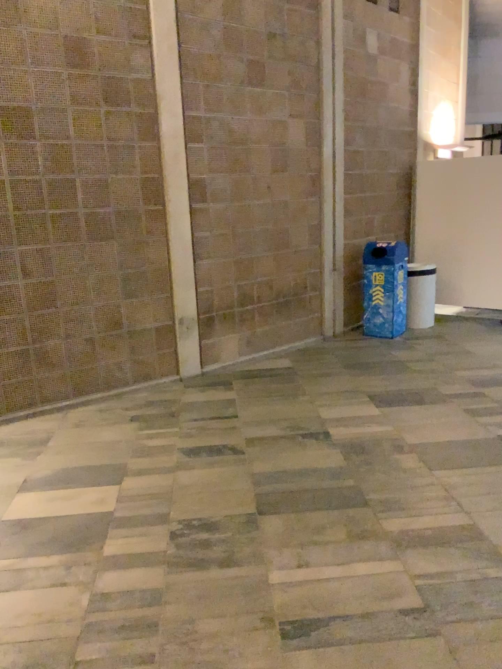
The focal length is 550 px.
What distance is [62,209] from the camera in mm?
4266

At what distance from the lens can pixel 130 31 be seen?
4.32 meters

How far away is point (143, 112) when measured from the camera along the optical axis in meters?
4.50

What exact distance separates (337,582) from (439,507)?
0.80 m

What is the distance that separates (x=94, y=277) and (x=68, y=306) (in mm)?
312

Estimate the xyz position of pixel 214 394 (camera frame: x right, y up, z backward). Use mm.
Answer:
(-297, -566, -4648)

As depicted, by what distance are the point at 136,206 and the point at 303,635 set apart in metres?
3.52

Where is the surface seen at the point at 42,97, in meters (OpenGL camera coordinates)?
(-1.52, 1.68, -4.04)

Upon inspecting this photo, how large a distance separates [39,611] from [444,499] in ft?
6.61

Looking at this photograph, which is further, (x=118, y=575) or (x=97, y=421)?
(x=97, y=421)

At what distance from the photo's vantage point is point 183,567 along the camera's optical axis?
2.50m

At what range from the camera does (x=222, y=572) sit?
8.05 feet

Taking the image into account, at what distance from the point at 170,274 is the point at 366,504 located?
2.69 m

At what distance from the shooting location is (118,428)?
13.3 ft

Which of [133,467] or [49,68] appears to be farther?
[49,68]

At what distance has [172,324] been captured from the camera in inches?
194

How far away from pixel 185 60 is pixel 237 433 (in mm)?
3127

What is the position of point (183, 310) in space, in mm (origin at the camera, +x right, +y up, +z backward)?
(-597, 144, -4949)

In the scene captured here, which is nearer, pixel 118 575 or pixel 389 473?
pixel 118 575

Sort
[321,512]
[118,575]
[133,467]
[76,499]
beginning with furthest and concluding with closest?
[133,467] > [76,499] > [321,512] > [118,575]

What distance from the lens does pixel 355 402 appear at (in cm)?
433

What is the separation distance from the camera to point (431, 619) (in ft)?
7.01

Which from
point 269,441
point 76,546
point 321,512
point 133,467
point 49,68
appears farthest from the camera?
point 49,68
